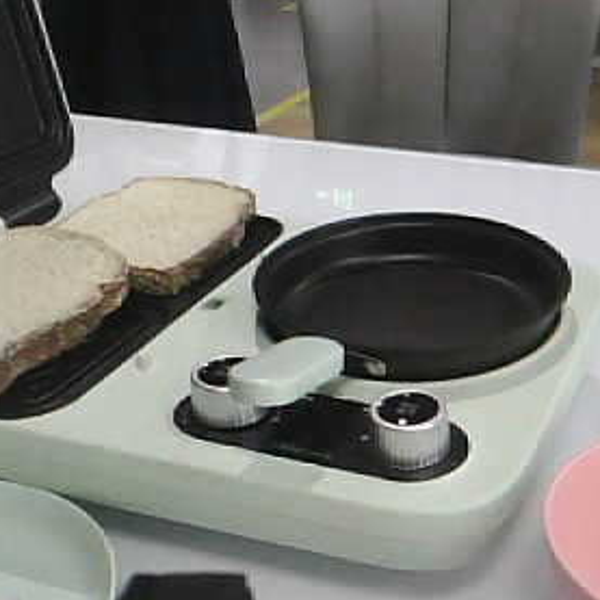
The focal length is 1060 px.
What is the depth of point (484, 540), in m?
0.430
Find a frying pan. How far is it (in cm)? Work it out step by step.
Position in the image: (425, 293)
Opposite edges: (256, 295), (566, 295)
Apparent span = 566 − 256 = 310 px
Physical span ≈ 15.5 cm
Depth = focal length × physical span ÷ apparent span = 1060 × 15.5 ÷ 310 = 53.0 cm
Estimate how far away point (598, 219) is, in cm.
81.9
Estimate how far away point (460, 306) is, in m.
0.570
